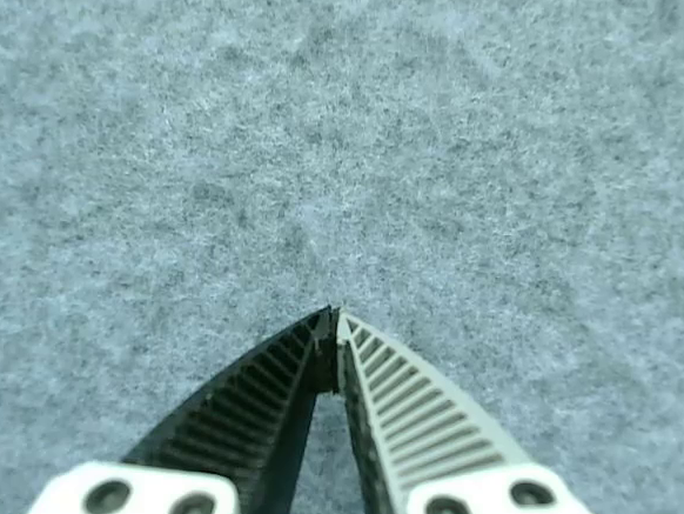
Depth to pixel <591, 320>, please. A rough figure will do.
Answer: Around 136 millimetres.
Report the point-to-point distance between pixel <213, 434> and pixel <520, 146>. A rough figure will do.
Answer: Around 102 millimetres.
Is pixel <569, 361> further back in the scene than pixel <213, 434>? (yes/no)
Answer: Yes.
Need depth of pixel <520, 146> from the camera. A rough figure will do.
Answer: Around 138 millimetres.
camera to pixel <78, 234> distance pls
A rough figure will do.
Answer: Around 134 millimetres.
